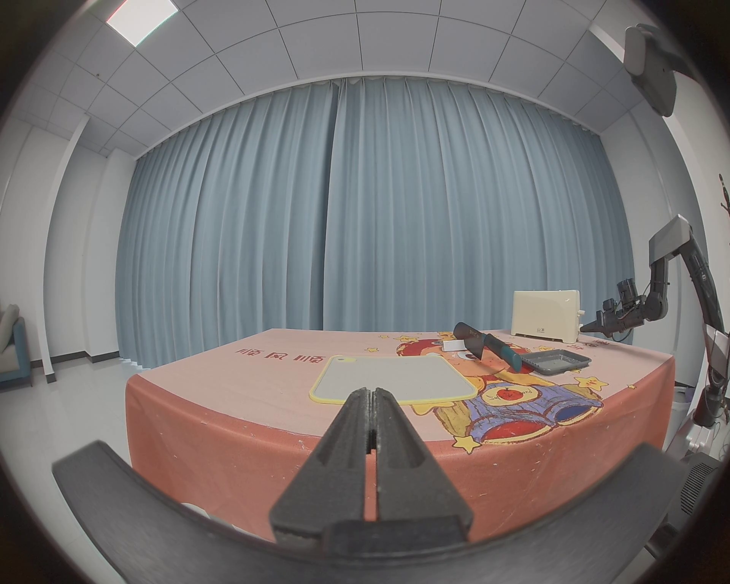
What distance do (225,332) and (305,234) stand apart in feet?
3.171

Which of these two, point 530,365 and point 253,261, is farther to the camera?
point 253,261

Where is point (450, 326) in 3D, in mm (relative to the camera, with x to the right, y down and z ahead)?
(550, 220, 1191)

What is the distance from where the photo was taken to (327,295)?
1222mm

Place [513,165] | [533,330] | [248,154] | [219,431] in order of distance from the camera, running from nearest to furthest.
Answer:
[219,431] < [533,330] < [513,165] < [248,154]

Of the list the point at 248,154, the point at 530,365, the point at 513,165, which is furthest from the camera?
the point at 248,154

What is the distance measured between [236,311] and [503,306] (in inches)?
73.85

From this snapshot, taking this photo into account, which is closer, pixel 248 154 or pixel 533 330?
pixel 533 330

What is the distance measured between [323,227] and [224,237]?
82.7cm

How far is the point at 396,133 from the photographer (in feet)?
4.116

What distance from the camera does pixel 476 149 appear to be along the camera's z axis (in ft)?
3.919

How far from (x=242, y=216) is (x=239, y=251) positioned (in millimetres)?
276

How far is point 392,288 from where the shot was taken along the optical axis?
1215 millimetres

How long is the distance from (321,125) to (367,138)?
414 millimetres

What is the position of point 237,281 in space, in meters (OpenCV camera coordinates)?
(-0.913, -0.073, 1.293)

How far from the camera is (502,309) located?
118.5 cm

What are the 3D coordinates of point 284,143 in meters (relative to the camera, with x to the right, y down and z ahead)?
(-0.653, -1.210, 1.328)

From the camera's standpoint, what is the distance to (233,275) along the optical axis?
132.2cm

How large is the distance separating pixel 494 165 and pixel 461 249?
2.501ft

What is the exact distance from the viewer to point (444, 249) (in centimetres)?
120.9

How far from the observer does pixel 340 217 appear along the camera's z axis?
1258mm

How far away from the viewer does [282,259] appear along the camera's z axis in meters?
1.273

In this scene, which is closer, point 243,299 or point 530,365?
point 530,365
